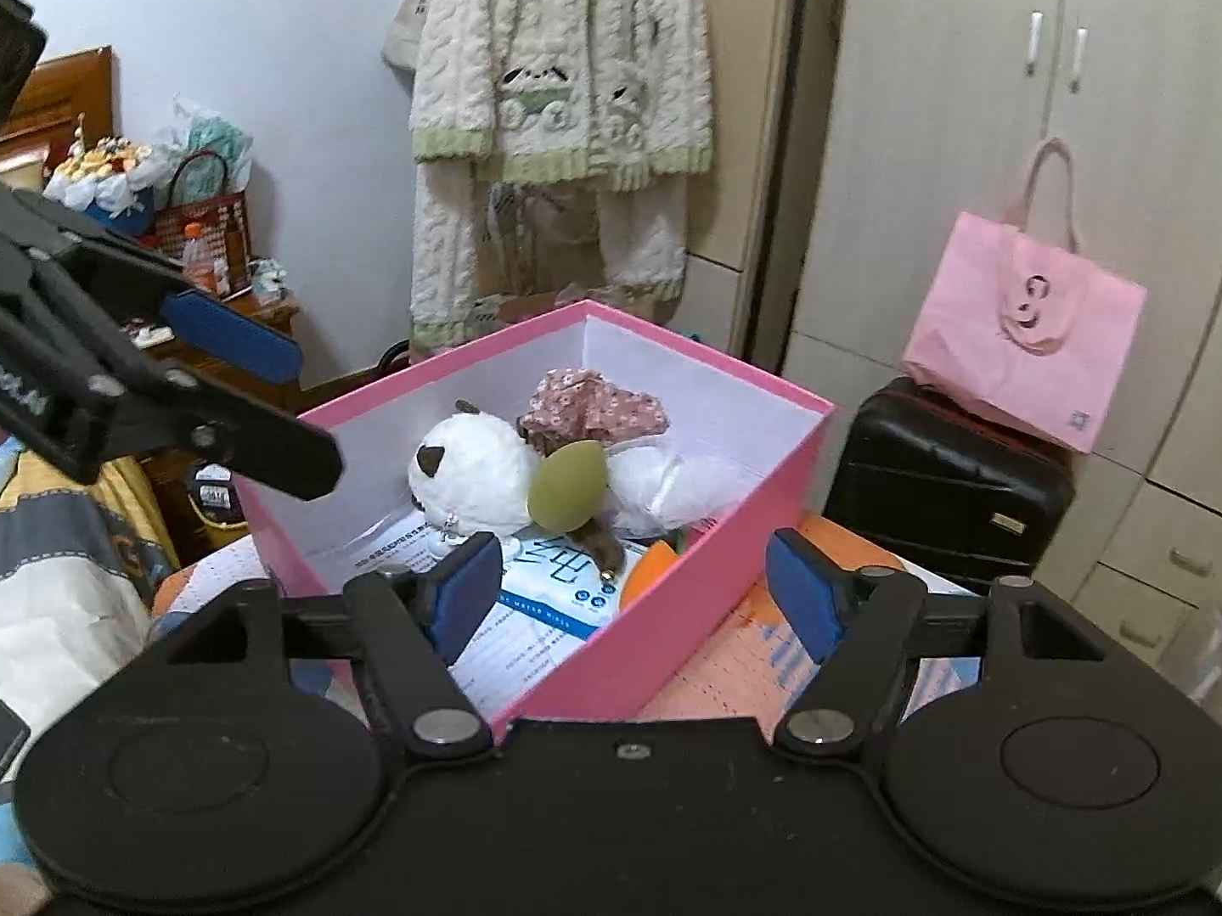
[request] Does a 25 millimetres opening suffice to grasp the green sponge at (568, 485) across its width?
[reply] No.
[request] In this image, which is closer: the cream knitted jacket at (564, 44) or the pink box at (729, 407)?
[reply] The pink box.
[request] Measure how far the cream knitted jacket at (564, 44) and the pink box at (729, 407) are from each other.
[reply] Best guess: 755 millimetres.
